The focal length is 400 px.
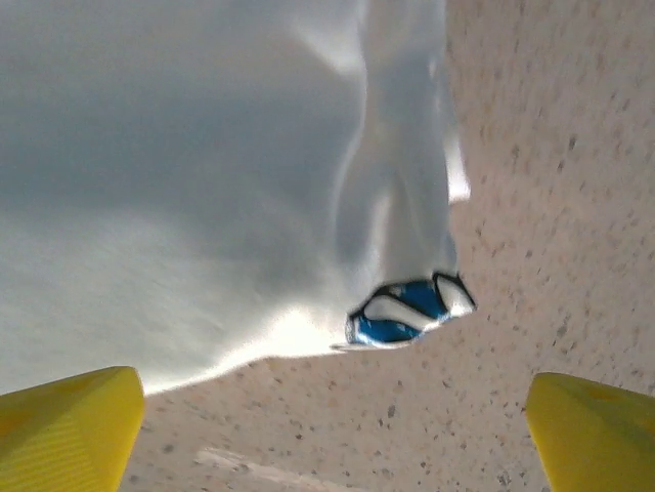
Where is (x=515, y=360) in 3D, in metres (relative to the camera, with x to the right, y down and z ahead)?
(0.084, 0.051, 0.177)

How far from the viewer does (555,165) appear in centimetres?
17.3

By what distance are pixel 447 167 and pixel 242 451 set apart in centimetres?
14.7

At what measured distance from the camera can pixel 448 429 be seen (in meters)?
0.18

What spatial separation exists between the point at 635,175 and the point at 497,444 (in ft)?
0.45

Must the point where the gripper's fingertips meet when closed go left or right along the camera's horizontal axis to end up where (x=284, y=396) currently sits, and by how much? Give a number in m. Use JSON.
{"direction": "left", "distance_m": 0.020}

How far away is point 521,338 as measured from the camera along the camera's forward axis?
177 mm

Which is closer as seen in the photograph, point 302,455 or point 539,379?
point 539,379

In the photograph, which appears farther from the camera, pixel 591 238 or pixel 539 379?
pixel 591 238

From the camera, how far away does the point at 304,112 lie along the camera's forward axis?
15.7cm

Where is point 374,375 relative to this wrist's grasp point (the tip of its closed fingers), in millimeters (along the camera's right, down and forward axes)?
(19, 22, 78)

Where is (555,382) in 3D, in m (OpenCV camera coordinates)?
(0.048, 0.029, 0.083)

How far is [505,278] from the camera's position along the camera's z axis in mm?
174

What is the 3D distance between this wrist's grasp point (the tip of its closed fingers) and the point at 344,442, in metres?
0.09

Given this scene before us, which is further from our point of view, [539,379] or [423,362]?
[423,362]

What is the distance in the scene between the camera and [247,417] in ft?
0.55

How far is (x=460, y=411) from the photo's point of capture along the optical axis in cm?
17.6

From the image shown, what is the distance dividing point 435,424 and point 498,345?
0.147ft

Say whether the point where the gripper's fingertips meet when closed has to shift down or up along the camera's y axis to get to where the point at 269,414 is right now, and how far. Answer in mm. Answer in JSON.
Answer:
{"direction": "down", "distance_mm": 37}

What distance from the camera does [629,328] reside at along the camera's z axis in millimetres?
182

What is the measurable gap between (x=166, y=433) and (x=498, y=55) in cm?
21.0

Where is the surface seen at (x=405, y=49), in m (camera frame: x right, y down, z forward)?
(0.032, -0.080, 0.161)

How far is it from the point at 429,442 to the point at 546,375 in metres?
0.11

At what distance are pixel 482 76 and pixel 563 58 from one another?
0.04 meters

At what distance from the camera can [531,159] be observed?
6.75 inches
